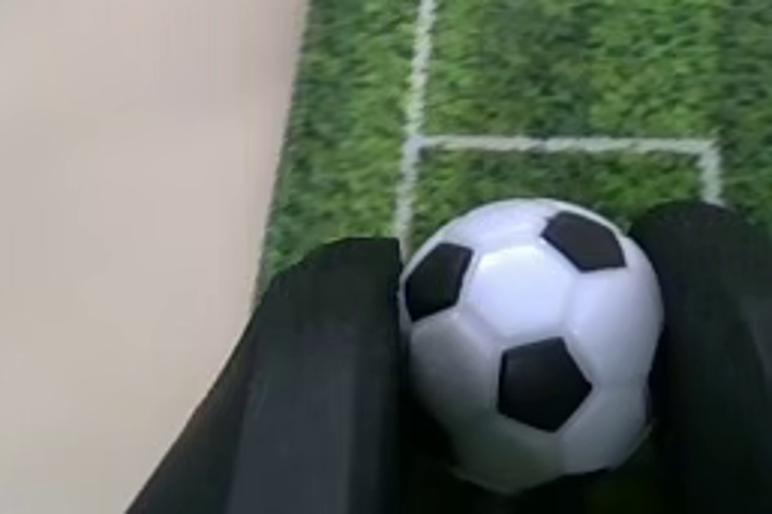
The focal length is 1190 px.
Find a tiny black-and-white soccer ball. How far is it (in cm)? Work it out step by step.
Pixel: (533, 344)
Opposite edges: (502, 202), (570, 473)
Apparent span = sqrt((570 - 502)**2 + (473 - 202)**2) = 279 px
True span ~ 2.0 cm
Distance = focal length * true span / apparent span = 1190 * 2.0 / 279 = 8.5 cm
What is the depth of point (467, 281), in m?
0.083
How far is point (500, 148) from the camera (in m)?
0.115
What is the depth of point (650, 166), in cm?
11.2
